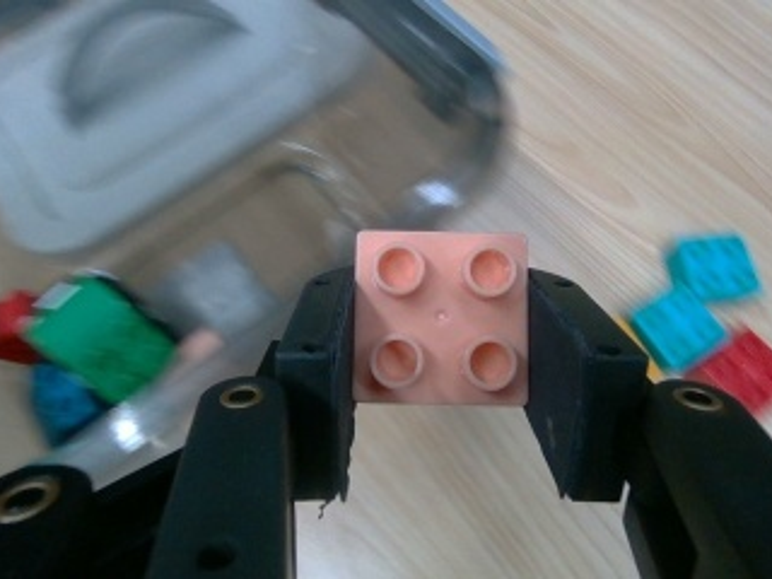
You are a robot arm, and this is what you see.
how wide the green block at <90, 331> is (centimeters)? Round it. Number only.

4

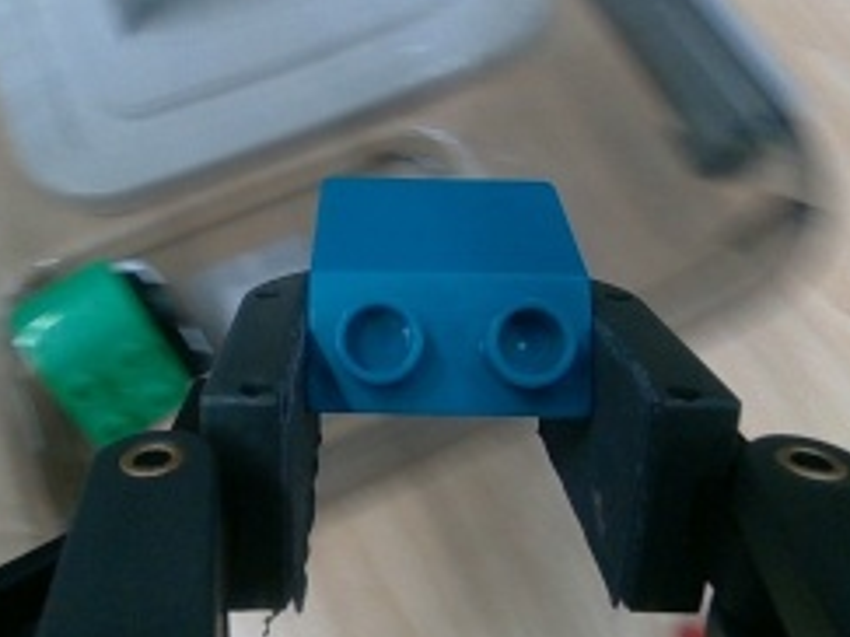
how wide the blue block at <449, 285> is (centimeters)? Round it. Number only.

3

